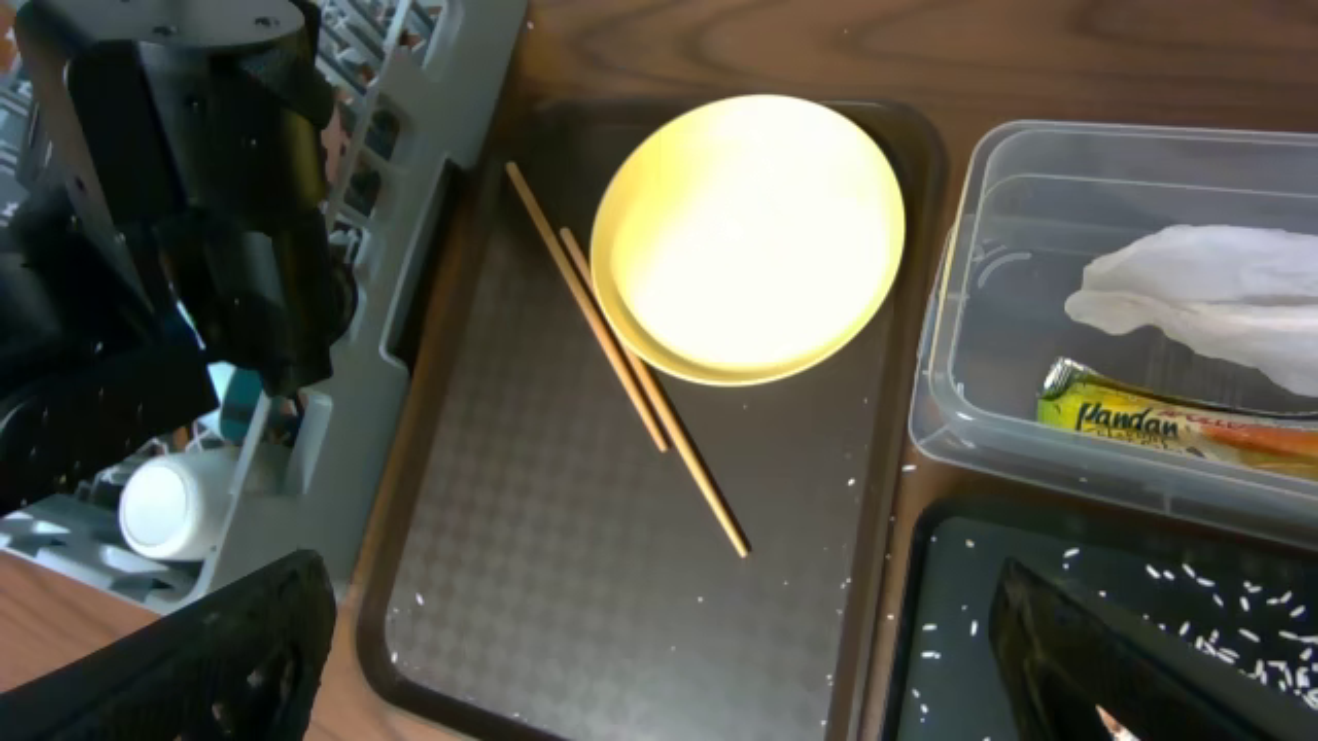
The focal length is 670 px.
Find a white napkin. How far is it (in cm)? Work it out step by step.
Location: (1216, 285)
Opposite edges: (1192, 346), (1230, 227)
Apparent size = √((1230 − 1192)² + (346 − 227)²) = 125 px
Real size ≈ 5.5 cm
Distance from the camera = focal length × real size / apparent size = 670 × 5.5 / 125 = 29.5 cm
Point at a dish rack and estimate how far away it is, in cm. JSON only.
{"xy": [427, 48], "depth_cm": 44.9}
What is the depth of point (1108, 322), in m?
0.310
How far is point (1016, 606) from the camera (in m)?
0.085
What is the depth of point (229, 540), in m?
0.356
